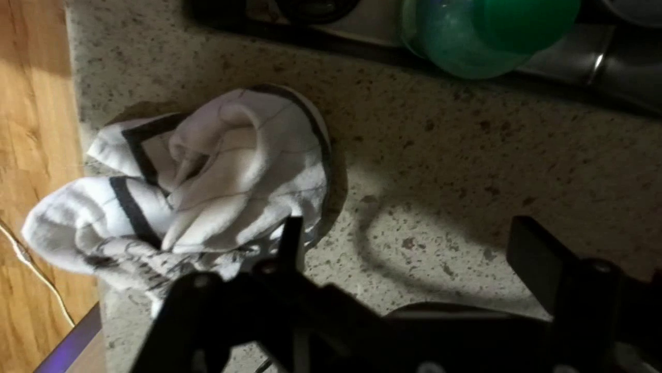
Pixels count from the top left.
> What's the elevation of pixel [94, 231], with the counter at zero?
Its height is 4.1 centimeters.
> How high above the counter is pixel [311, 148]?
Its height is 3.1 centimeters.
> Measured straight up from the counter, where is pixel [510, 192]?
Its height is 0.0 centimeters.
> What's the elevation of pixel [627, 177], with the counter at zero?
It's 0.0 centimeters up.
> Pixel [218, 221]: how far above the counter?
It's 7.0 centimeters up.
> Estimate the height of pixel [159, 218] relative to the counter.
It's 3.6 centimeters up.
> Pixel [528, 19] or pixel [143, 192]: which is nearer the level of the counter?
Pixel [143, 192] is lower.
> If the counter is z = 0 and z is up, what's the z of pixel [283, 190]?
It's 4.7 centimeters up.
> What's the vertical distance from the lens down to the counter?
The camera is at 29.3 centimeters.
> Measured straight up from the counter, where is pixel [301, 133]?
It's 3.7 centimeters up.
